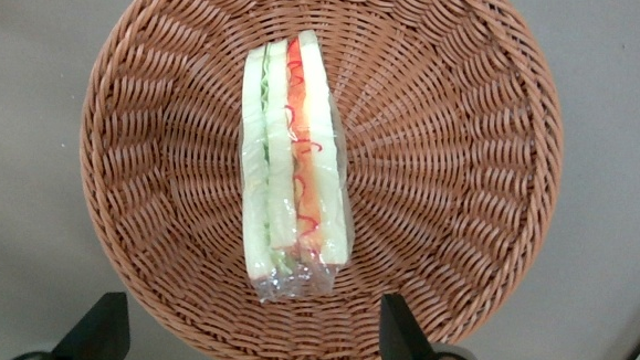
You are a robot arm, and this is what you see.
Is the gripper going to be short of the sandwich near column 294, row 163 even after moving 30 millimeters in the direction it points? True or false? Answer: True
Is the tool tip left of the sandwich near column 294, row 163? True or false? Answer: True
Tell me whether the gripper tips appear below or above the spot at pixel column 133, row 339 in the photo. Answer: Above
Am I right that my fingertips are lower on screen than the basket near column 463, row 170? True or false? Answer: True
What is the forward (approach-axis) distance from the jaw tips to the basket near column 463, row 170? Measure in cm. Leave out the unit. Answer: 13.7
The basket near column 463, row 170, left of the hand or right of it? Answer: right
